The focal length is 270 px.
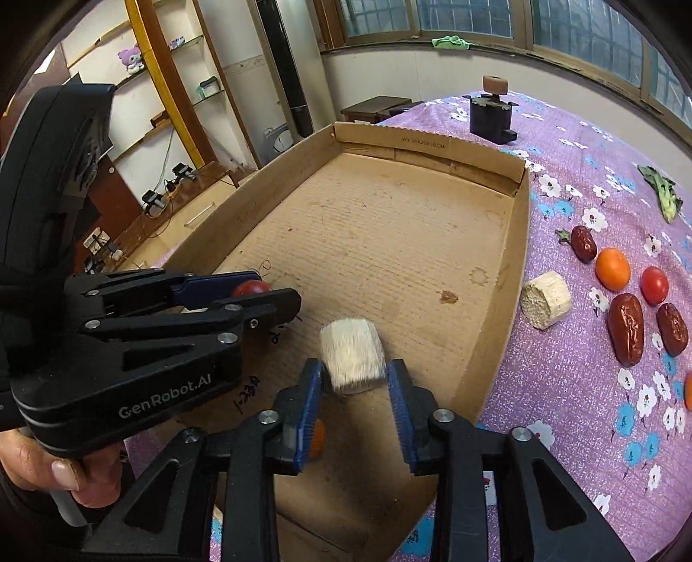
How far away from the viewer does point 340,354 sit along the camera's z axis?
0.116 m

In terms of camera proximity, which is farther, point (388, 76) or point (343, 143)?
point (388, 76)

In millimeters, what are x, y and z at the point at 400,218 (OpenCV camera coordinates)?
(36, -60, 195)

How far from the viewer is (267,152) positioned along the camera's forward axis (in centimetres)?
181.5

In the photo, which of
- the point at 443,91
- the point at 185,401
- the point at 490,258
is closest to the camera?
the point at 185,401

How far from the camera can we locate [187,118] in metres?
1.199

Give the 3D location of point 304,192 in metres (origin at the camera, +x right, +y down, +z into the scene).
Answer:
(-0.045, -0.099, 0.233)

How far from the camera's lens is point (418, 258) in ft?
0.565

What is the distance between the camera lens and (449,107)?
0.332 m

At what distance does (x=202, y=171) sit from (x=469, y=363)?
6.502ft

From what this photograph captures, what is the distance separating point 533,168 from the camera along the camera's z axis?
206 millimetres

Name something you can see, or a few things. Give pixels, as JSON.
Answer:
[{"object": "tomato", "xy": [654, 285]}]

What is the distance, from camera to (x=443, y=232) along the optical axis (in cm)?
18.3

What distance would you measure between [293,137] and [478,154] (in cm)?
191.1

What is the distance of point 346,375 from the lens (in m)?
0.110

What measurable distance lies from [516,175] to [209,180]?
1727mm

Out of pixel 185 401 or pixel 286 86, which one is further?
pixel 286 86

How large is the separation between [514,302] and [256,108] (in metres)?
2.115
